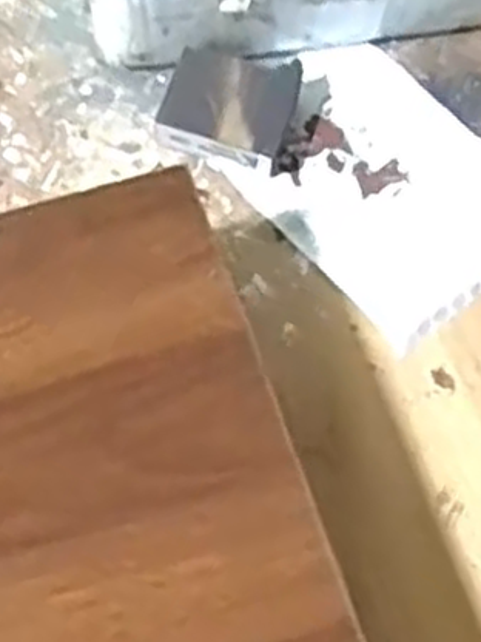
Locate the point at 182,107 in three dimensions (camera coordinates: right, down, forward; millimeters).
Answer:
(-32, -117, 604)

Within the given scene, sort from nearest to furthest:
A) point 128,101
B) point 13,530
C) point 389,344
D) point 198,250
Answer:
point 13,530 < point 198,250 < point 389,344 < point 128,101

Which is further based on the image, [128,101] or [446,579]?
[128,101]

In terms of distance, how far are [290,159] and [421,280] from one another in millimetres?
103

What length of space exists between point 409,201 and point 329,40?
0.377ft

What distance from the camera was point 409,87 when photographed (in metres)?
0.647

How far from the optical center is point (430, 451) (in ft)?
1.794

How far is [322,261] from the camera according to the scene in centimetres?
59.6

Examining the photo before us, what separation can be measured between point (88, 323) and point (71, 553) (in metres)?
0.099

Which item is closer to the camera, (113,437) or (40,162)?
(113,437)

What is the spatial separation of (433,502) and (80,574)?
0.184 meters

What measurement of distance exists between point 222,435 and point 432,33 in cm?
32.1

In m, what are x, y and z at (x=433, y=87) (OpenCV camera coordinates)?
(0.114, -0.138, 0.650)

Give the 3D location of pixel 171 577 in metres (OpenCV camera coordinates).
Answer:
(-0.027, 0.099, 0.433)

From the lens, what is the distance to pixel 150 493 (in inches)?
17.72

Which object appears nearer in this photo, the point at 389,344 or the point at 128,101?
the point at 389,344

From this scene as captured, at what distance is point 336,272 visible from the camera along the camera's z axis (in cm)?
59.3

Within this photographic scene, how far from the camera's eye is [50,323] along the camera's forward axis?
1.579 ft

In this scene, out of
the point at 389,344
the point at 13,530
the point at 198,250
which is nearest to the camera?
the point at 13,530

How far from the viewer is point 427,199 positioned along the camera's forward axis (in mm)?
608

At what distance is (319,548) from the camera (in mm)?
436

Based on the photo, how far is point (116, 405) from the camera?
18.33 inches

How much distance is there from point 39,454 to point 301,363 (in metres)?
0.163
